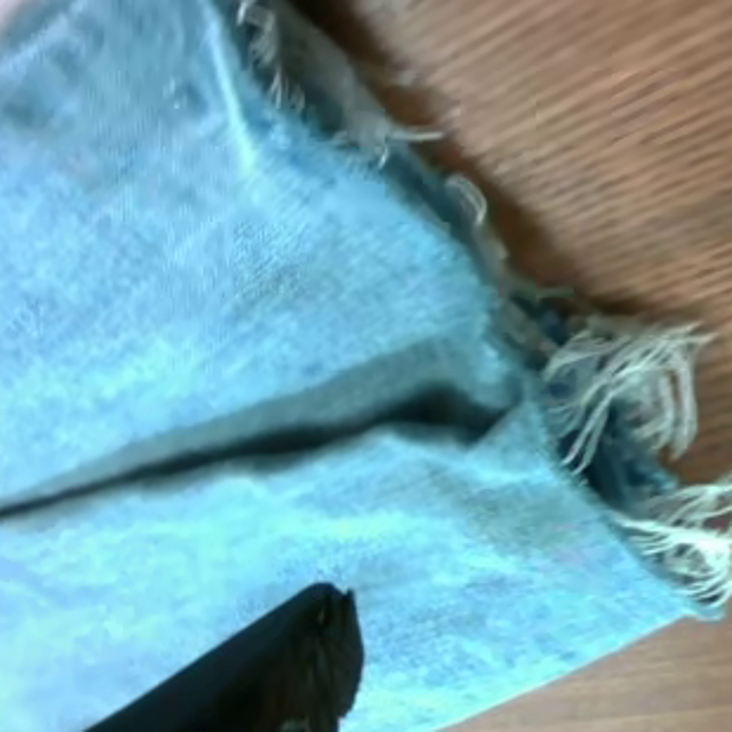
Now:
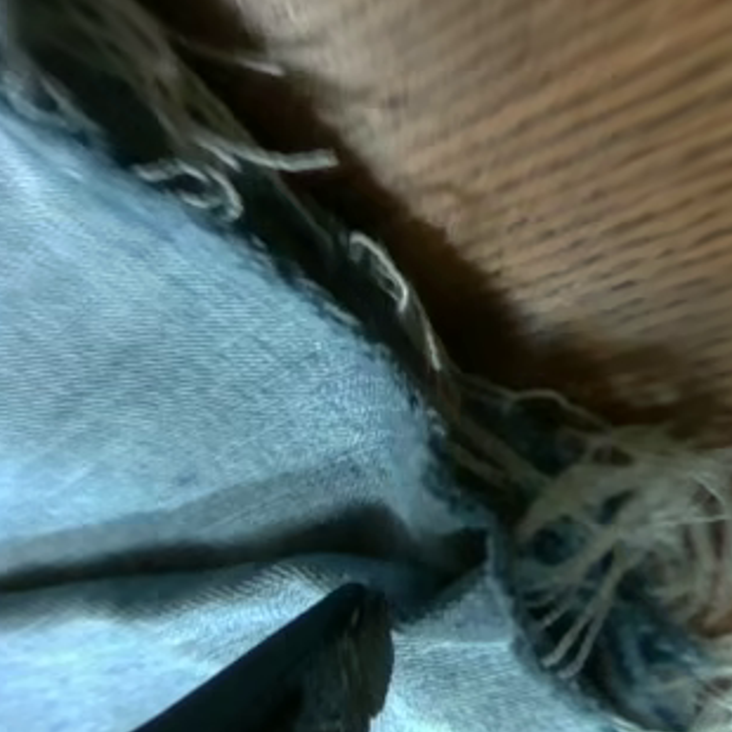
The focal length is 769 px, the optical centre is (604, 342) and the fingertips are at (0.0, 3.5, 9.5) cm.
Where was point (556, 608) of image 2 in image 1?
[569, 425]
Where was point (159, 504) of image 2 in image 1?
[289, 391]
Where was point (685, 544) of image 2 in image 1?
[653, 391]
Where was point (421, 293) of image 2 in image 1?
[490, 211]
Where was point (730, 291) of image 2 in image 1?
[673, 226]
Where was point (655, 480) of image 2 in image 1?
[631, 358]
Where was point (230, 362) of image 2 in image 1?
[356, 274]
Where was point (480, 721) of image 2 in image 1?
[515, 540]
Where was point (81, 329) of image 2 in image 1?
[256, 255]
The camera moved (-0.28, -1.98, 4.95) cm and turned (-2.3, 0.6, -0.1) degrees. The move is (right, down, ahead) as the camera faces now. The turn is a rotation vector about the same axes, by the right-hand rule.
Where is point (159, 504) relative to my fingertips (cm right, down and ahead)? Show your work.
Same point in image 1: (289, 391)
Lens distortion: small
Corrected for the turn = (289, 391) rotated by (2.3, -0.6, 0.1) degrees = (280, 360)
Shift in y = 360 − 504 = -144 px
Pixels from centre = 360 − 342 = 18 px
Depth = (focal length × move down − pixels from centre × move ahead) / shift = (769 × (-1.98) − 18 × 4.95) / (-144) = (-1522.62 − 89.1) / (-144) = -1611.72 / (-144) = 11.2 cm
Right of the camera = (x − centre x) × depth / focal length = (159 − 604) × 11.2 / 769 = -6.5 cm
Down from the camera = (y − centre y) × depth / focal length = (504 − 342) × 11.2 / 769 = 2.4 cm
Offset = (right, down, depth) − fingertips = (-6.5, 2.4, 11.2) − (0.0, 3.5, 9.5) = (-6.5, -1.1, 1.7) cm
Between the fingers? no
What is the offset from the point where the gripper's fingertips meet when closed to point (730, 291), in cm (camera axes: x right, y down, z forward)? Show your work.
Same point in image 1: (673, 226)
Lens distortion: small
Corrected for the turn = (673, 226) rotated by (2.3, -0.6, 0.1) degrees = (666, 194)
Shift in y = 194 − 291 = -97 px
Pixels from centre = 194 − 342 = -148 px
Depth = (focal length × move down − pixels from centre × move ahead) / shift = (769 × (-1.98) − (-148) × 4.95) / (-97) = (-1522.62 − (-732.6)) / (-97) = -790.02 / (-97) = 8.1 cm
Right of the camera = (x − centre x) × depth / focal length = (730 − 604) × 8.1 / 769 = 1.3 cm
Down from the camera = (y − centre y) × depth / focal length = (291 − 342) × 8.1 / 769 = -0.5 cm
Offset = (right, down, depth) − fingertips = (1.3, -0.5, 8.1) − (0.0, 3.5, 9.5) = (1.3, -4.0, -1.4) cm
Between the fingers? no
